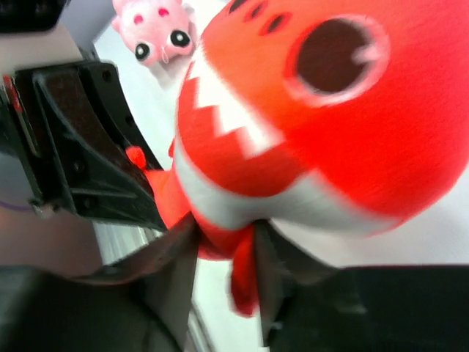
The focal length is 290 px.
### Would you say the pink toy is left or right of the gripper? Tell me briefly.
The answer is left.

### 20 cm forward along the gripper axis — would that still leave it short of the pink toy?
yes

